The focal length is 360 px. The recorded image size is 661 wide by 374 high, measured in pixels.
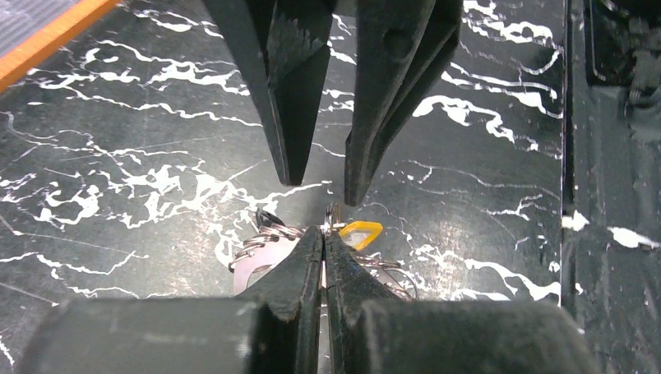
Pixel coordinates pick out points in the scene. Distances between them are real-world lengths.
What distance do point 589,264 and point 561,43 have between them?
197mm

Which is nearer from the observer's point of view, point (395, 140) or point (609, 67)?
point (395, 140)

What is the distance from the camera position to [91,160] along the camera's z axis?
0.862ft

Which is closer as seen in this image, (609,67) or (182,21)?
(609,67)

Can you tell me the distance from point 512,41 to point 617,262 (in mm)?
198

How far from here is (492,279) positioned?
0.720ft

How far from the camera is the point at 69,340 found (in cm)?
3.0

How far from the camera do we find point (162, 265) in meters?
0.226

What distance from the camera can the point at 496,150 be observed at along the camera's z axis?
262mm

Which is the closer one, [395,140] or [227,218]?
[227,218]

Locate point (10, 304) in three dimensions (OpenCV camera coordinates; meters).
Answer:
(-0.199, 0.073, 0.216)

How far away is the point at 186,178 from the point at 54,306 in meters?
0.111

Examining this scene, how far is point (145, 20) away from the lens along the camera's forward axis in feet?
1.086

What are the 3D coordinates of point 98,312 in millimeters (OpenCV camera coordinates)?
(-21, 12, 32)

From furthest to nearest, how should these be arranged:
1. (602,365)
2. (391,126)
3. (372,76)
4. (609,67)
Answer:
(609,67) > (602,365) > (391,126) > (372,76)

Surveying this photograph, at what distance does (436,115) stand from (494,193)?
7.4 centimetres

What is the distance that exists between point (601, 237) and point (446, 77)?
6.34 inches

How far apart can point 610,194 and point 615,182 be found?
0.012m

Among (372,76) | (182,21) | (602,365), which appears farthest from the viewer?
(182,21)

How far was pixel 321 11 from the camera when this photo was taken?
148 millimetres

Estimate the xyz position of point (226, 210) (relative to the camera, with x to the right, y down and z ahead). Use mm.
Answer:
(-71, 16, 243)

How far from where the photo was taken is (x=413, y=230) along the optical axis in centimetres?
23.5

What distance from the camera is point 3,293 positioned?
21.9 centimetres
